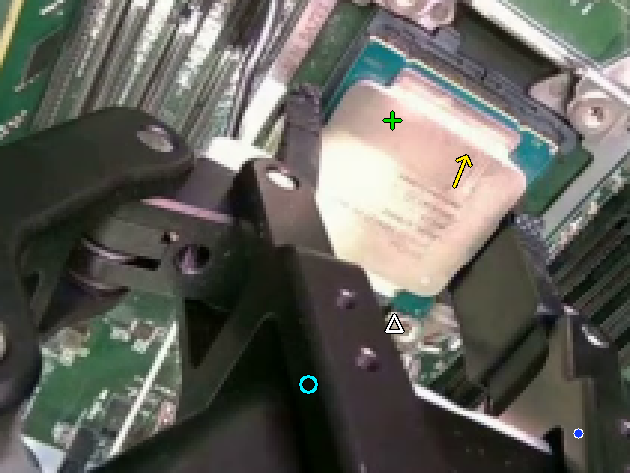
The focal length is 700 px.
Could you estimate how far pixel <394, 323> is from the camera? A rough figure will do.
17 cm

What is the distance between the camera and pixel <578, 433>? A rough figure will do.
9 cm

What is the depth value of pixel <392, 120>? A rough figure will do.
14 cm

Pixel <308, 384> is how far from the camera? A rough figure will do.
7 cm

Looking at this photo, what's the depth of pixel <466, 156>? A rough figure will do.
14 cm

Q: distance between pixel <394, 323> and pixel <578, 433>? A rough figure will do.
8 cm

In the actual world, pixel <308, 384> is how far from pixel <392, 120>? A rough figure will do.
8 cm

